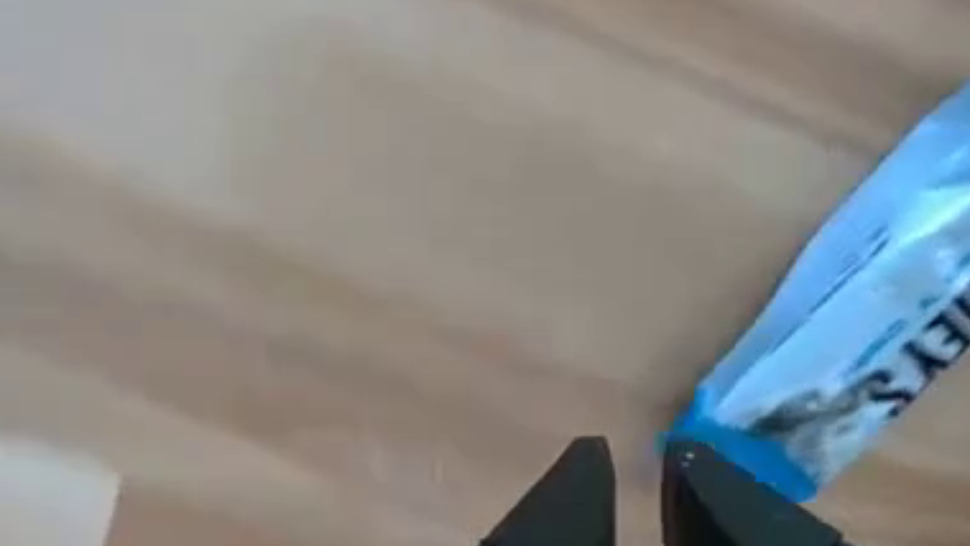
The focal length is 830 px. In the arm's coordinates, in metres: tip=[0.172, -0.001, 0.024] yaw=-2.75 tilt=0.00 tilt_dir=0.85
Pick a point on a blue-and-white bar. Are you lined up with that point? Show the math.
Blue-and-white bar: pixel (930, 253)
Going straight down, the gripper lands at: (629, 361)
Offset right in the picture ≈ 0.042 m
Offset up in the picture ≈ 0.024 m
Picture right, in the arm's axes = (cos(yaw), sin(yaw)) = (cos(-2.75), sin(-2.75)) = (-0.924, -0.382)
Picture up, in the arm's axes = (-sin(yaw), cos(yaw)) = (0.382, -0.924)
Move = offset right × picture right + offset up × picture up = 0.042 × (-0.924, -0.382) + 0.024 × (0.382, -0.924) = (-0.030, -0.038) m
Target = tip + move = (0.172, -0.001) + (-0.030, -0.038) = (0.142, -0.039) m
Length of the move = √((-0.030)² + (-0.038)²) = 0.048 m
Lined up (within 0.02 m)? 0.048 ≥ 0.02, so no
